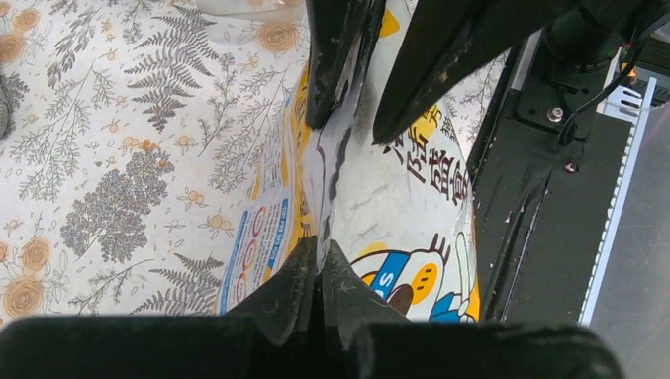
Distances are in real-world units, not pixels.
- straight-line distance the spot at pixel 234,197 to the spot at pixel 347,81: 30cm
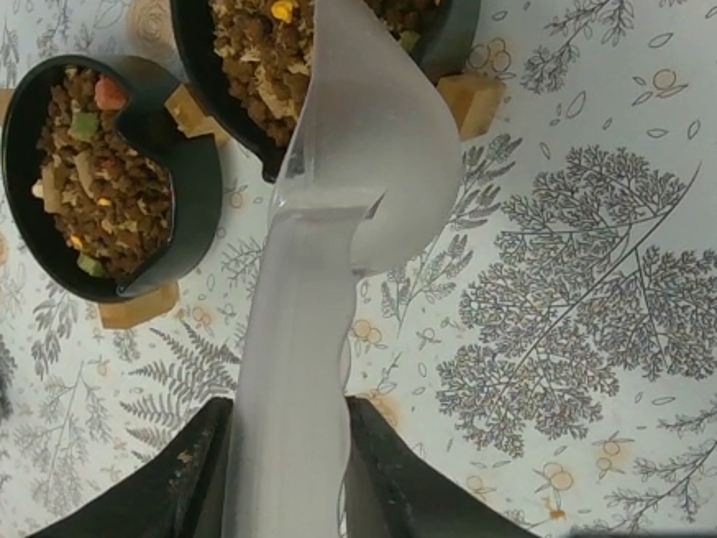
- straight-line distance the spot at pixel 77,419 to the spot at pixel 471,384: 31cm
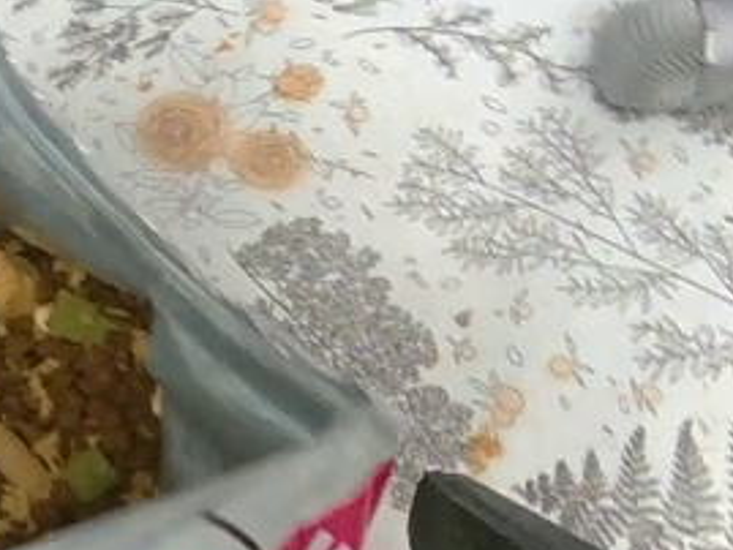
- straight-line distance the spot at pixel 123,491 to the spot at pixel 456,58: 29cm
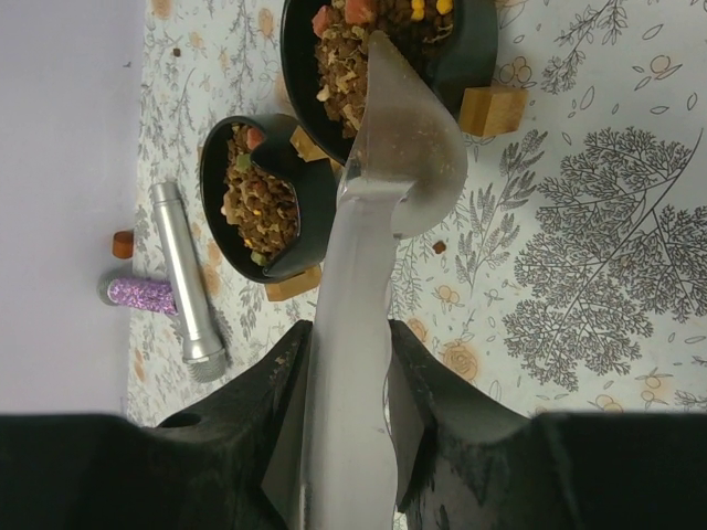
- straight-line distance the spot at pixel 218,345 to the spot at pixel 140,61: 33cm
